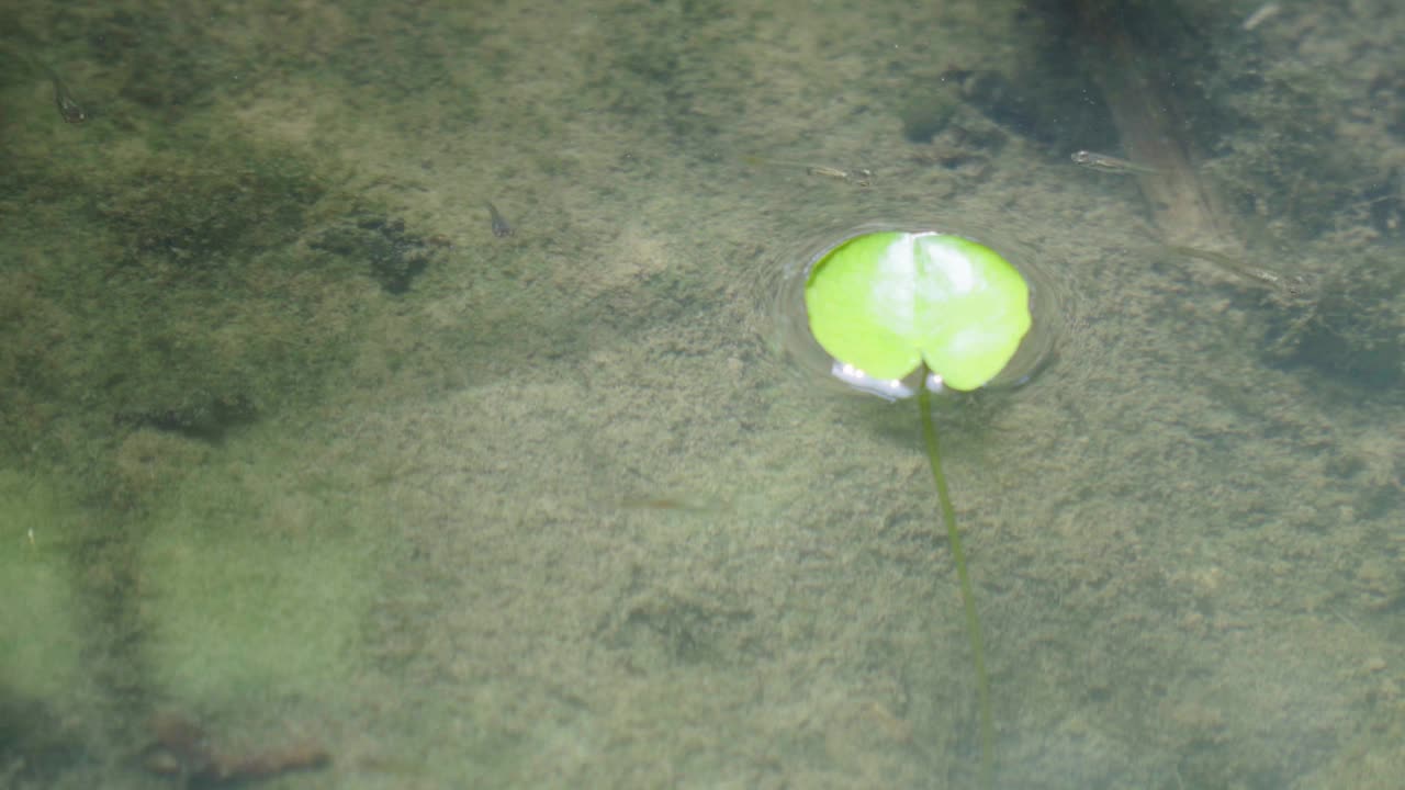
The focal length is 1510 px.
Prompt: Which would the camera see as farther away: the floating round leaf or the small fish at (x=821, y=170)?
Response: small fish

Prompt: What distance is the green plant stem at (x=966, y=589) from the camera at, in millimetres? Digits only.
Response: 387

Prompt: camera to the spot at pixel (x=582, y=271) distance pls
Give it in millimetres. Digits only.
Response: 450

Prompt: Please estimate how far the spot at pixel (x=1180, y=38) lies from the floating round leaf at (x=918, y=306). Give it in millimetres. Digits only.
Response: 185

Prompt: Length of the straight line joining the small fish at (x=821, y=170) and the green plant stem at (x=966, y=589), in millimetres? Digits only.
Response: 157

